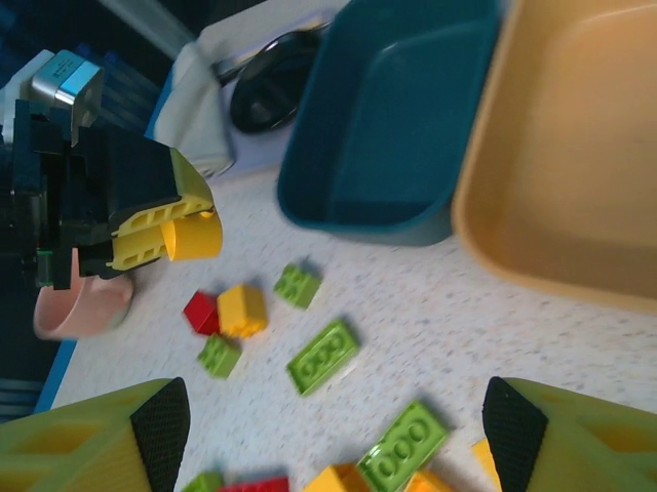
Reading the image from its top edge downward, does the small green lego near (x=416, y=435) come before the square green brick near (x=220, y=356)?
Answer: no
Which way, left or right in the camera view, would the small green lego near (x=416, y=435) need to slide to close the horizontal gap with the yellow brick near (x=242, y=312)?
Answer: left
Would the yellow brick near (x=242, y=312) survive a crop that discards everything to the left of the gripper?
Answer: no
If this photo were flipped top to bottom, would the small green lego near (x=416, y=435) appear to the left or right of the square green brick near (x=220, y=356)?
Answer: right
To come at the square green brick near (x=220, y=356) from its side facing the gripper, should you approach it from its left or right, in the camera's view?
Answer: right
